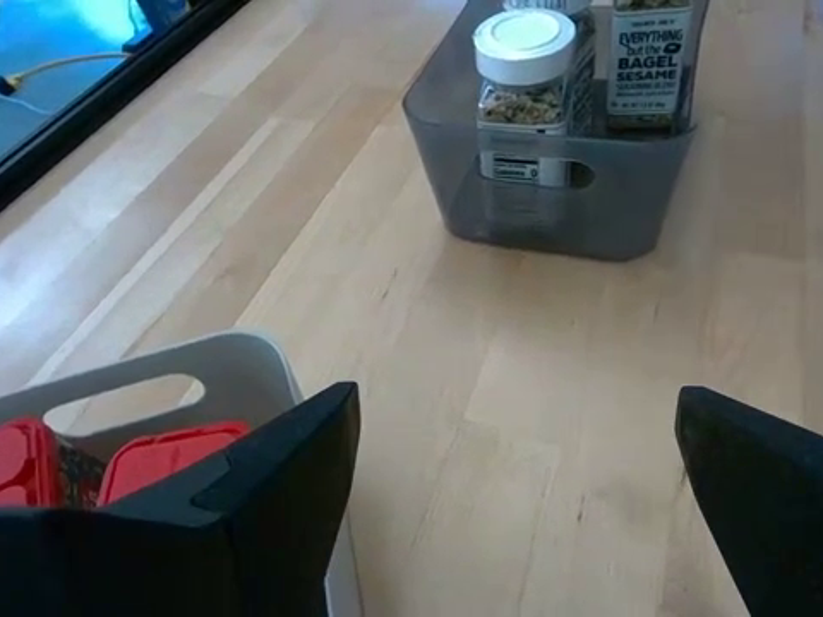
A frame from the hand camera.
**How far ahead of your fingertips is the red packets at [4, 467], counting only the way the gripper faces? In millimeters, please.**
42 mm

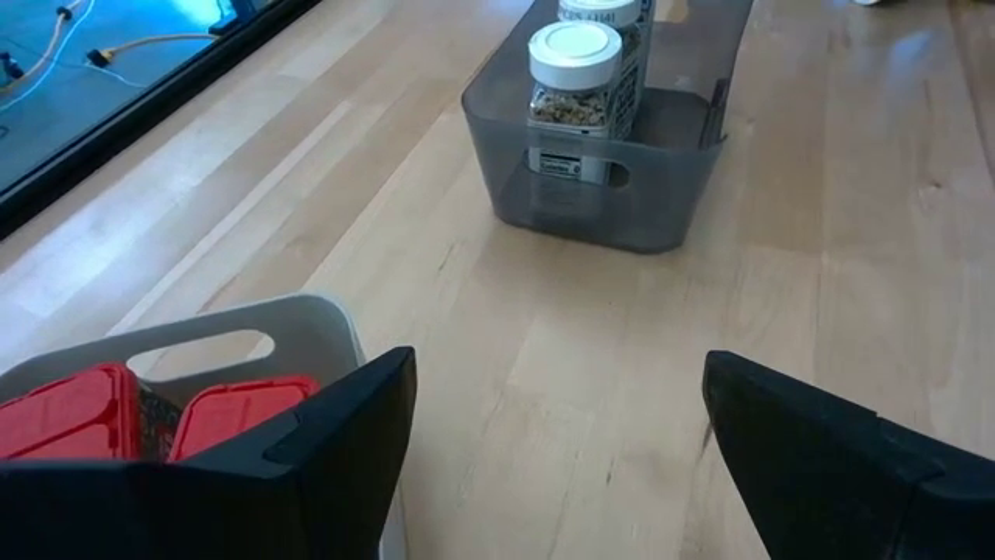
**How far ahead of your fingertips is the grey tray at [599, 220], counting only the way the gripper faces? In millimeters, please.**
186 mm

